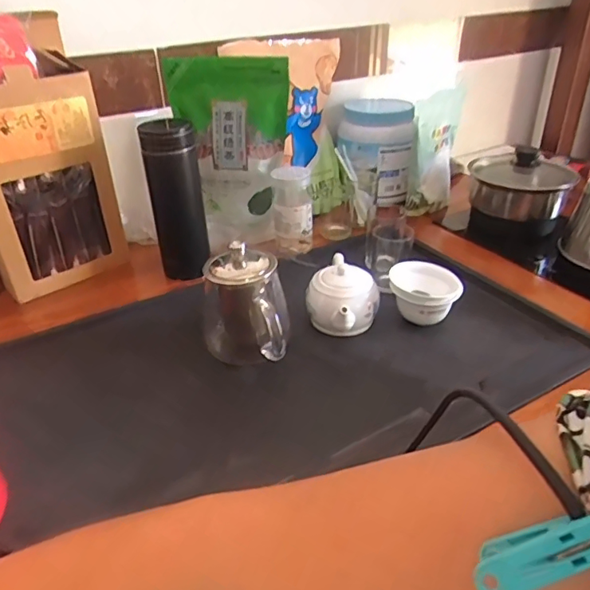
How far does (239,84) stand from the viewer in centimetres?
61.0

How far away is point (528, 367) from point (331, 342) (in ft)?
0.672

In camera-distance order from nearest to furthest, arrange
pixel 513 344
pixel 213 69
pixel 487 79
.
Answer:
1. pixel 513 344
2. pixel 213 69
3. pixel 487 79

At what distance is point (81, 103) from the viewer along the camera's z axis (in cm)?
58.0

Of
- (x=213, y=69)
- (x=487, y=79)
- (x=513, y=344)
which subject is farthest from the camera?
(x=487, y=79)

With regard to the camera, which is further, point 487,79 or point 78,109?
point 487,79

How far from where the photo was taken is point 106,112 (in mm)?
663

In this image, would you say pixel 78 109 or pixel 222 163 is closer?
pixel 78 109

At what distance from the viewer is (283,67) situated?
1.856ft

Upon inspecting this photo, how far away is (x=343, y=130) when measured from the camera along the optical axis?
696 millimetres

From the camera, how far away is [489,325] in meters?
0.564

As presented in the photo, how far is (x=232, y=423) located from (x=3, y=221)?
1.153ft

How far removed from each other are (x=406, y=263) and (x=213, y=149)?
0.280m

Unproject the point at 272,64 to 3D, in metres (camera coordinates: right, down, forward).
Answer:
(-0.025, -0.253, 0.570)

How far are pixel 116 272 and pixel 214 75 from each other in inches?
10.99

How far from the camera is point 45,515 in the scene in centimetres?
41.0

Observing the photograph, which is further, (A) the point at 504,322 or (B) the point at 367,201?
(B) the point at 367,201

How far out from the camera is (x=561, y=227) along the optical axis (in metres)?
0.656

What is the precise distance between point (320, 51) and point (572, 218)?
373 mm

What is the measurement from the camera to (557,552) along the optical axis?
16.2 cm

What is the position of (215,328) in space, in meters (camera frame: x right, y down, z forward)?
(-0.087, 0.037, 0.566)

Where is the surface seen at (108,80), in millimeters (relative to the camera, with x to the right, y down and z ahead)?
(-231, -266, 643)

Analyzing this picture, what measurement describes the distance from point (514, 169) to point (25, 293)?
612mm
